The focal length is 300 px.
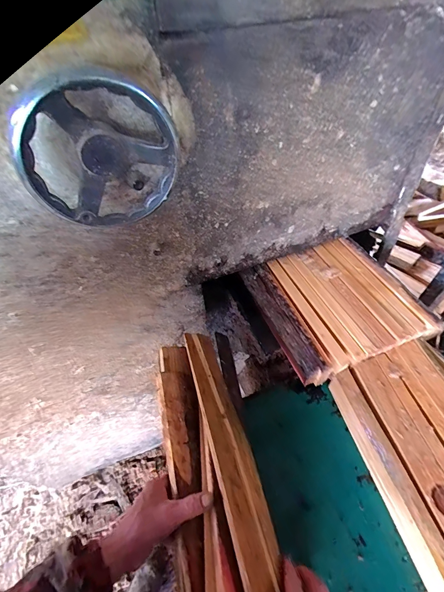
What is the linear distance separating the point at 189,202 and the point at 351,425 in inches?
17.43

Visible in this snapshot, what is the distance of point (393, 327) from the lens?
0.528 m

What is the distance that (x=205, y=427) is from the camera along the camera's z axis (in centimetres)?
46.3

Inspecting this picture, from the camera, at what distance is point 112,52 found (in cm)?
28.8

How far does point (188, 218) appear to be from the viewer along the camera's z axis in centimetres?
47.1

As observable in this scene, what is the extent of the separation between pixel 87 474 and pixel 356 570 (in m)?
1.007

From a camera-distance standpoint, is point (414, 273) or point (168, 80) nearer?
point (168, 80)

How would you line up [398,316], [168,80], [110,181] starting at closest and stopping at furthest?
[168,80] → [110,181] → [398,316]

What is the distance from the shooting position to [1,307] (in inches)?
17.95

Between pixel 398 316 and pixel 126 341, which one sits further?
pixel 126 341

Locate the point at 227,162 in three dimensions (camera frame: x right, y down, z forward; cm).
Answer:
(0.8, -19.1, 42.8)

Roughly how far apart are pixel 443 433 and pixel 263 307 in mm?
351

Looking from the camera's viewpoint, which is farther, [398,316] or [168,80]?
[398,316]

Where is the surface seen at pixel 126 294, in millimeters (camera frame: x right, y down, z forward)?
(-173, -2, 540)

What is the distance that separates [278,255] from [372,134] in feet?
0.837

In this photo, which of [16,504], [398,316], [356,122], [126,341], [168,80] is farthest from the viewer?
[16,504]

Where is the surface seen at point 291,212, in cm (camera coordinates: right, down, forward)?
(12.6, -15.2, 54.4)

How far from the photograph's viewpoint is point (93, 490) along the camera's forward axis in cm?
110.4

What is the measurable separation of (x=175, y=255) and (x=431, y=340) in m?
0.504

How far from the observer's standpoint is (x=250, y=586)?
341 mm

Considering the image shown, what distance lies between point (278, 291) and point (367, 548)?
0.409 meters

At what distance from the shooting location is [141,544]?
36.4 centimetres

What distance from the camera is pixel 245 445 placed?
448 millimetres
